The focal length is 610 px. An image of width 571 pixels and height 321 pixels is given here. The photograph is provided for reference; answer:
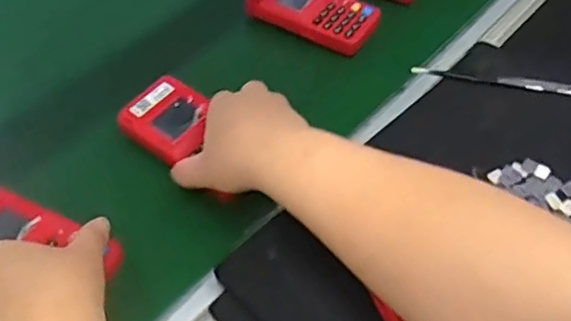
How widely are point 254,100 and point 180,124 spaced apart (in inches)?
3.73

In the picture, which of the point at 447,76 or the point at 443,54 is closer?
the point at 447,76

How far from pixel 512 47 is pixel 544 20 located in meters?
0.041

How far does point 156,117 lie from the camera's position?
1.587ft

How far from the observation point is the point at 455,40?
0.572 meters

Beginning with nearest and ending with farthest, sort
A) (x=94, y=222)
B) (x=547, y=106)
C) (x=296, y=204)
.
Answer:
1. (x=296, y=204)
2. (x=94, y=222)
3. (x=547, y=106)

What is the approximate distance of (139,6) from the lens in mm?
1225

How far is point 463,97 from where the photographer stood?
490 mm

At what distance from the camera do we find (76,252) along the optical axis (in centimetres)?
34.2

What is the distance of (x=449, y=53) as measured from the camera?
0.555m

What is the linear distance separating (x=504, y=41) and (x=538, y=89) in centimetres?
6.8

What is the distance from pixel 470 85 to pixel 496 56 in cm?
6.0

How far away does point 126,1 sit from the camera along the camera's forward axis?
47.91 inches

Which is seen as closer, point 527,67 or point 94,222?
point 94,222

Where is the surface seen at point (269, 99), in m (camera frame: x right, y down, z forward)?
(-0.012, -0.045, 0.445)

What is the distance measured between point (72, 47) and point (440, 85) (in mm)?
932

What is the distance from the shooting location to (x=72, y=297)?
306 millimetres

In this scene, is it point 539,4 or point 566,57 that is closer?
point 566,57

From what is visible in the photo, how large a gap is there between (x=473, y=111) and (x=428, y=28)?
24.29 inches

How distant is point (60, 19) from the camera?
1195mm

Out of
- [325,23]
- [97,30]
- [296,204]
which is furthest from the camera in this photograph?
[97,30]

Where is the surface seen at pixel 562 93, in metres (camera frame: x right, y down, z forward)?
(0.222, -0.054, 0.490)

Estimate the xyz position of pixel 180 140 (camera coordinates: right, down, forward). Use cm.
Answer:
(-8.2, -1.6, 47.0)
